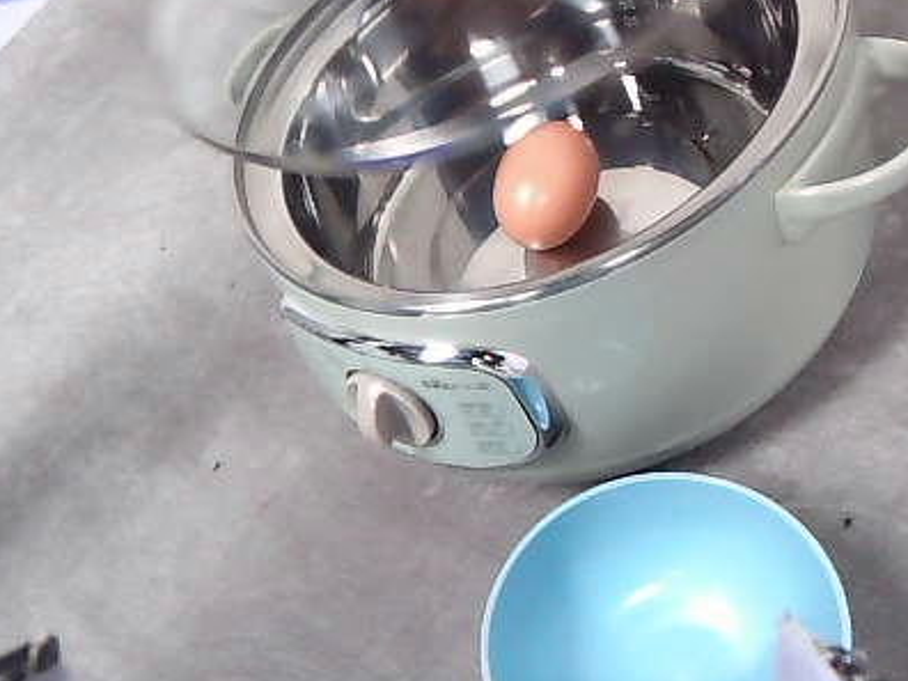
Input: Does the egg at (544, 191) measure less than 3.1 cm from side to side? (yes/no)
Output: no
